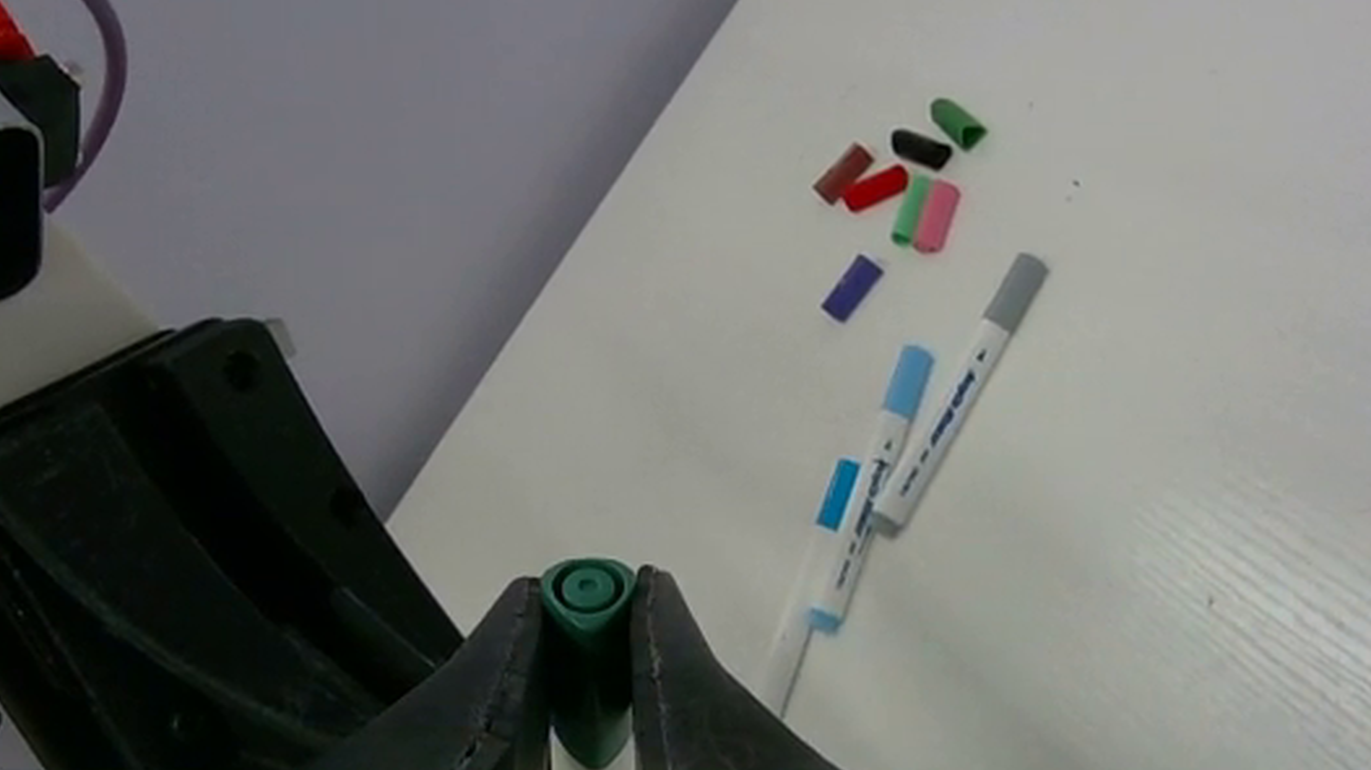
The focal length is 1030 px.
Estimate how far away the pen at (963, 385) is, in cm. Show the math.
Real size ≈ 11.7 cm
Edge pixels: (884, 523), (1037, 257)
Apparent size = sqrt((1037 - 884)^2 + (523 - 257)^2) = 307 px
Depth = focal length * real size / apparent size = 1030 * 11.7 / 307 = 39.3 cm
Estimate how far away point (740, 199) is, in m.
0.565
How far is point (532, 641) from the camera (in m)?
0.114
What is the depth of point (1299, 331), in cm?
31.2
